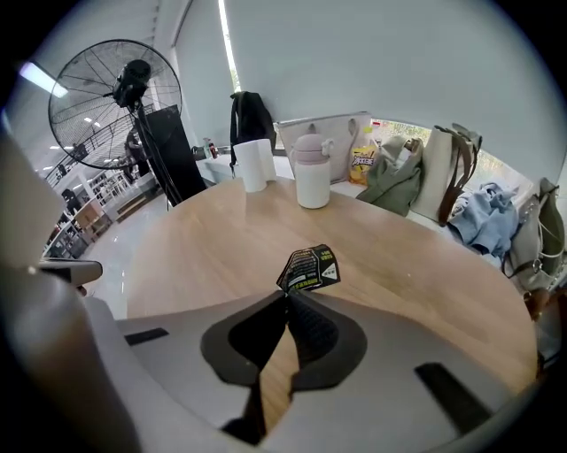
- Tell me how far into the scene the pink-lidded cup sits, measured from the camera.
A: 4.3 inches
B: 8.9 inches
- B
- Tell me how far into the scene the paper roll sits, measured from the camera.
A: 12.8 inches
B: 6.7 inches
- A
- What's the biggest dimension of the paper roll?
A: 2.4 inches
B: 5.1 inches
- B
